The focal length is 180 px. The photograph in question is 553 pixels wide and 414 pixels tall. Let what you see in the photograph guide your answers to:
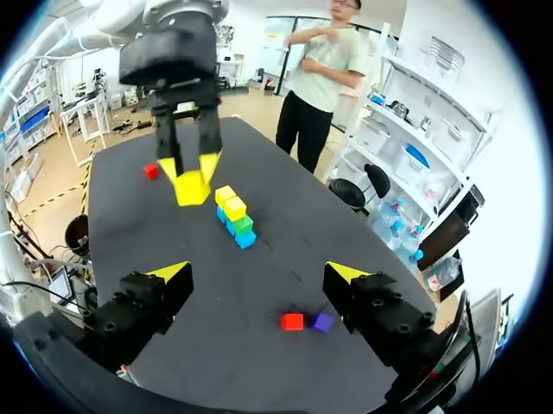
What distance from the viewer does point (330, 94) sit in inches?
32.17

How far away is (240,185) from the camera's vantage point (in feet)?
1.624

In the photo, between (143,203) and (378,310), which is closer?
(378,310)

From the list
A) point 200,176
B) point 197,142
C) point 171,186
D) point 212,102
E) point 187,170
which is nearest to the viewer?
point 212,102

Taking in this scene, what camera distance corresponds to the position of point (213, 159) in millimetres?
179

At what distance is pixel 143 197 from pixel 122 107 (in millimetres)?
3546

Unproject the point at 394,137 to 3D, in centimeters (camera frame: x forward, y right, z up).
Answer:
(133.9, 123.6, 60.4)

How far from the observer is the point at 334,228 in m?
0.458

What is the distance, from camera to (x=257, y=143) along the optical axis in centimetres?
66.7

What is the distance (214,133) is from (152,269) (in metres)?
0.288

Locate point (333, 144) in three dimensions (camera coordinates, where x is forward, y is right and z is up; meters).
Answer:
(2.588, 1.073, 0.873)

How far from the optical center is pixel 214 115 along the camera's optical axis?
16.2cm

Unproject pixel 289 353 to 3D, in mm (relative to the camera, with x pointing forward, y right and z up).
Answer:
(235, 43, -269)

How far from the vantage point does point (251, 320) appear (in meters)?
0.271

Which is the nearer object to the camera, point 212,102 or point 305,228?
point 212,102

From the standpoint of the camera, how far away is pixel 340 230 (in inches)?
17.95

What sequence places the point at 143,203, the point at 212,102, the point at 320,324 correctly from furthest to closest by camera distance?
the point at 143,203, the point at 320,324, the point at 212,102

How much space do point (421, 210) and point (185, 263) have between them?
6.303ft

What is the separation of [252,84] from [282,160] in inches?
168.44

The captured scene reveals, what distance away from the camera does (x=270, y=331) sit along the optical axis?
261 mm

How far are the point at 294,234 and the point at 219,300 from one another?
8.92 inches

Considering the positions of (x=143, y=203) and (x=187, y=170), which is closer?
(x=143, y=203)

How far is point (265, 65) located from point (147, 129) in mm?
3271
